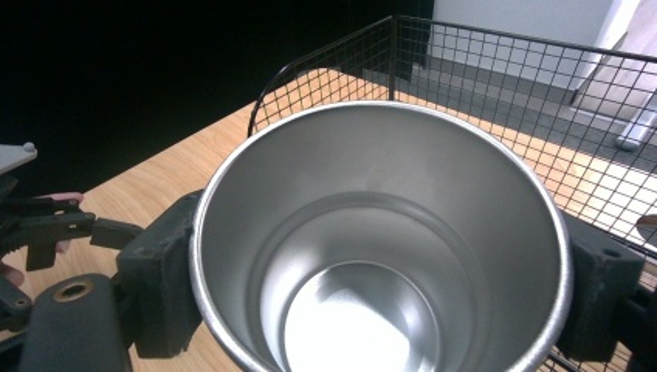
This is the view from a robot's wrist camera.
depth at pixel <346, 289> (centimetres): 11.1
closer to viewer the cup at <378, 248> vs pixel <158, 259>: pixel <158, 259>
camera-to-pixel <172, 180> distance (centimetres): 44.9
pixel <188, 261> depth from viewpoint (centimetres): 6.9
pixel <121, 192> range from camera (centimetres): 44.2
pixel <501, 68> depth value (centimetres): 162.6
